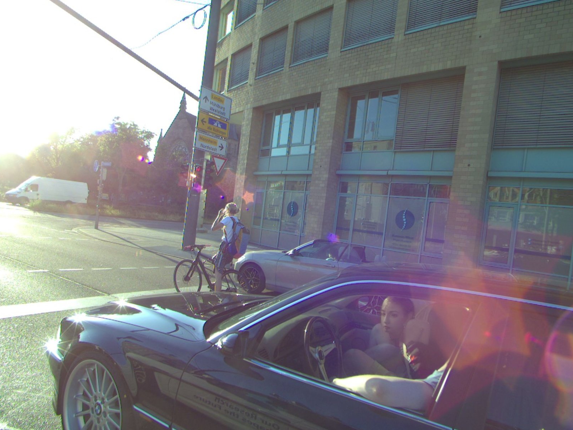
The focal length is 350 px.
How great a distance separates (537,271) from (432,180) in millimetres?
4095

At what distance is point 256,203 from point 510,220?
11464 mm

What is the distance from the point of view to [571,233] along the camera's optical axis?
1035cm

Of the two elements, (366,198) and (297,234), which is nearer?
(366,198)

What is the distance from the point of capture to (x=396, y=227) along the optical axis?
13.2m

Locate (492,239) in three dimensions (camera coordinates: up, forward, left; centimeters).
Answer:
(-74, 1142, -651)

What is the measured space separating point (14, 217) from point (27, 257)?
43.0 ft

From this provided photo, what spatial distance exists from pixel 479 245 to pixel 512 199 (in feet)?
11.8

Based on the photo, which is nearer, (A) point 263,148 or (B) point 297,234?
(B) point 297,234

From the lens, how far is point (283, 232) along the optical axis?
16.9m

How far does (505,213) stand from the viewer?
1125cm

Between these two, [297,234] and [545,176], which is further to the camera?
[297,234]

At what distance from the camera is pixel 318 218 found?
14547 mm

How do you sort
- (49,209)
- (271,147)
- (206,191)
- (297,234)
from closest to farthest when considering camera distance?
(297,234) < (271,147) < (206,191) < (49,209)

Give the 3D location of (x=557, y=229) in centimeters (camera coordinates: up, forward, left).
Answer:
(-40, 1053, -783)

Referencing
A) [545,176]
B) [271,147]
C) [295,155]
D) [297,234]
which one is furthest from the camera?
[295,155]

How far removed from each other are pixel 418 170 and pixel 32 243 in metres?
12.9

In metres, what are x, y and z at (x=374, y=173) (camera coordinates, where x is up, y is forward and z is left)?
(1.51, 13.61, -3.32)

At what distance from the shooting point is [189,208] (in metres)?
70.1

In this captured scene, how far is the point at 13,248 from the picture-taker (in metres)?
8.91

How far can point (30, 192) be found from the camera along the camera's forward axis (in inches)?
1238

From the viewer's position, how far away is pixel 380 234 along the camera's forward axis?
1356cm

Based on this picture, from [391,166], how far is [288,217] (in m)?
5.39
